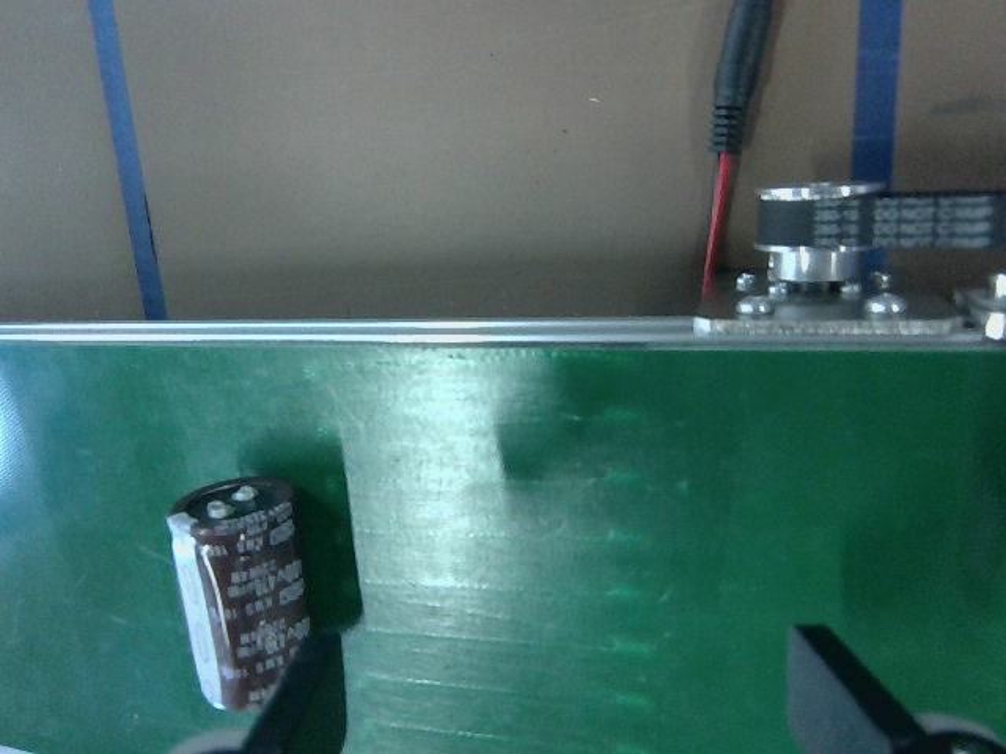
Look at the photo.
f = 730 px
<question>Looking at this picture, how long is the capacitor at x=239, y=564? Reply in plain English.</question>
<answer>I'd say 59mm.</answer>
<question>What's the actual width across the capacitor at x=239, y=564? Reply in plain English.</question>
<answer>The capacitor at x=239, y=564: about 29mm.</answer>
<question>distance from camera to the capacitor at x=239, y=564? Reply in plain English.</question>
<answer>The depth is 177mm.</answer>
